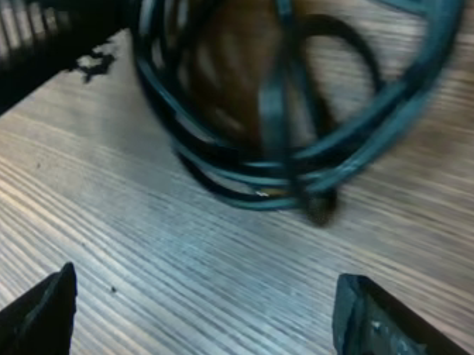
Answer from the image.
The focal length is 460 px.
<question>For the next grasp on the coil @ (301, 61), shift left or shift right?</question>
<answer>right</answer>
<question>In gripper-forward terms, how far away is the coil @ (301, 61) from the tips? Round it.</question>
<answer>~9 centimeters</answer>
